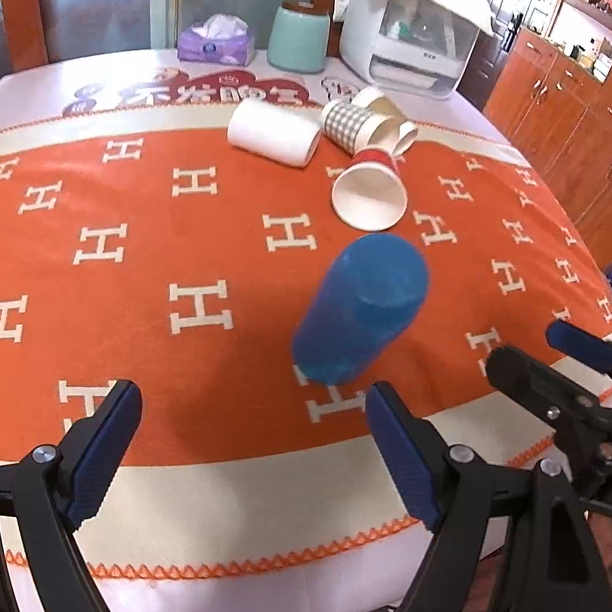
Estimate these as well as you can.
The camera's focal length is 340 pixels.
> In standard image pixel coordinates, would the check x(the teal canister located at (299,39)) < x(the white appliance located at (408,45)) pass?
yes
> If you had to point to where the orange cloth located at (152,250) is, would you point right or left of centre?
left
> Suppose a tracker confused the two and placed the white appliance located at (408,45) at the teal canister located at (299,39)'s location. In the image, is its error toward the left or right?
left
